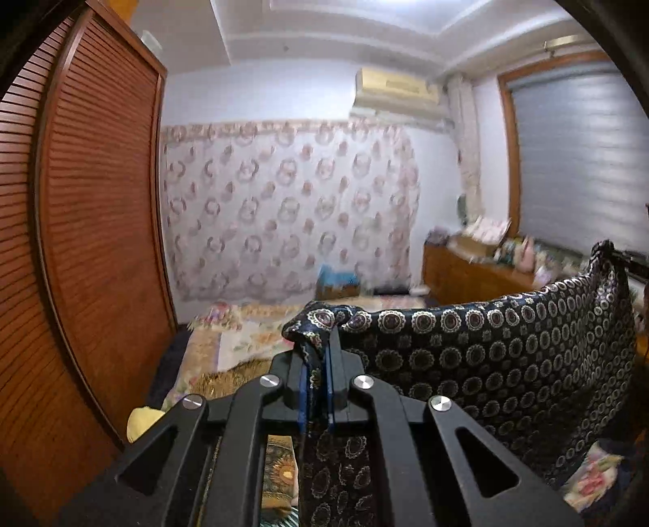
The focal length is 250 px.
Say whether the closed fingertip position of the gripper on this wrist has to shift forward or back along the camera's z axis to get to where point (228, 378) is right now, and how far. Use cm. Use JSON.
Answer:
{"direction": "forward", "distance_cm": 28.8}

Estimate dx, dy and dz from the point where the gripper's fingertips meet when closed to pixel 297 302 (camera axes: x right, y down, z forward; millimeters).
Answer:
(-199, 237, 2162)

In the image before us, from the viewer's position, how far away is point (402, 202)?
7.154ft

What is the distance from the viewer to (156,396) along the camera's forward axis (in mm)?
715

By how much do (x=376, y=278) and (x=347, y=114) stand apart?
1544 mm

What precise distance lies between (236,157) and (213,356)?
1608 mm

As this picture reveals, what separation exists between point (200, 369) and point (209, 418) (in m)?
0.990

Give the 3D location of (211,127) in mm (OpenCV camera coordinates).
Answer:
(-910, -1236, 1729)

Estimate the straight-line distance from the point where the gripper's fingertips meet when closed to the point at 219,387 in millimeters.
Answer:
364

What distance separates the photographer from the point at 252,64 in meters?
1.606

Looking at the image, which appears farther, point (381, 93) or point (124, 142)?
point (381, 93)

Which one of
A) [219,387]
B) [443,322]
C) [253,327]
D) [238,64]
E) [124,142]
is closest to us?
[443,322]

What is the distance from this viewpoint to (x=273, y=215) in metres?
2.063

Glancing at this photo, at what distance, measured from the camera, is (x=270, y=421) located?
0.210ft

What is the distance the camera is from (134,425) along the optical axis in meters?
0.379

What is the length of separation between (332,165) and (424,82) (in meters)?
1.319

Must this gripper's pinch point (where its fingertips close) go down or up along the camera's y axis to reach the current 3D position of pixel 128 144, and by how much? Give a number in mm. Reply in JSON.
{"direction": "up", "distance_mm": 537}

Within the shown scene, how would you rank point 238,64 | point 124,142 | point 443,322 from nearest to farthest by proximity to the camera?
point 443,322
point 124,142
point 238,64

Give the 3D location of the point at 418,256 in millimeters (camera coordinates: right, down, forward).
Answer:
(1000, -170, 2369)

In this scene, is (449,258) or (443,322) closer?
(443,322)

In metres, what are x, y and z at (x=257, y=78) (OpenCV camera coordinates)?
(-0.538, -1.707, 1.662)

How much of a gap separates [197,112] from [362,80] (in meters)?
1.460

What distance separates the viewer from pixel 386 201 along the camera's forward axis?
2.164m

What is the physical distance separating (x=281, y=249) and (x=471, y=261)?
1599 millimetres

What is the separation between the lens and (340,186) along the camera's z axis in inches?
81.89

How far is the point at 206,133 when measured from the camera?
5.698 ft

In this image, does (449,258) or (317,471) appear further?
(449,258)
